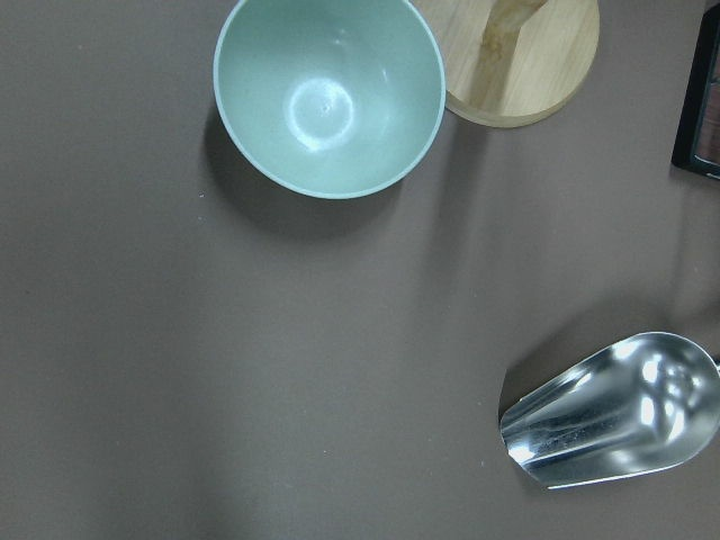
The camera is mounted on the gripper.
### Let me know the depth of the smooth mint bowl at (327, 92).
35.0 centimeters

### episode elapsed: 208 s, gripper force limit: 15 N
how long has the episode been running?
The episode has been running for 208 s.

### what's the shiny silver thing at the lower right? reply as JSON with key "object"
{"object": "metal scoop"}

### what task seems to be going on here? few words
Unclear, possibly scooping into a bowl

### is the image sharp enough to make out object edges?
Yes, the object edges look reasonably sharp.

### What's the range from the camera to the shiny metal scoop at (613, 419)?
37.5 centimeters

